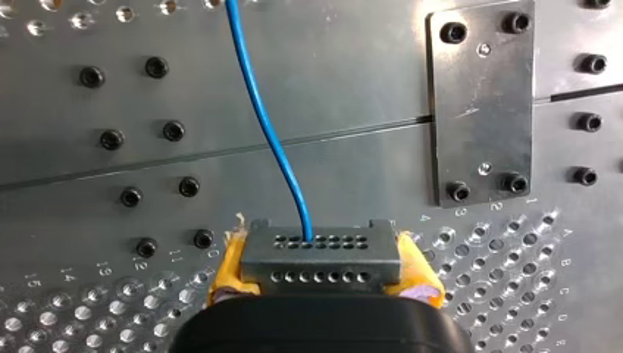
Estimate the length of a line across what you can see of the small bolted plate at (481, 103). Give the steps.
True size ~ 5.0 cm
Edges: (431, 103), (531, 103)
Size in the image = 531 - 431 = 100 px
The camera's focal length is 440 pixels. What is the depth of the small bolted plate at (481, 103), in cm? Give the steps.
Distance = focal length * true size / size in the image = 440 * 5.0 / 100 = 22.0 cm
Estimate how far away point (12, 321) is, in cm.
25.1
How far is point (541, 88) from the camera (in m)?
0.226
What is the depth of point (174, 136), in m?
0.219
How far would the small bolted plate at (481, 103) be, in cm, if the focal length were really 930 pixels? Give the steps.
Distance = focal length * true size / size in the image = 930 * 5.0 / 100 = 46.5 cm
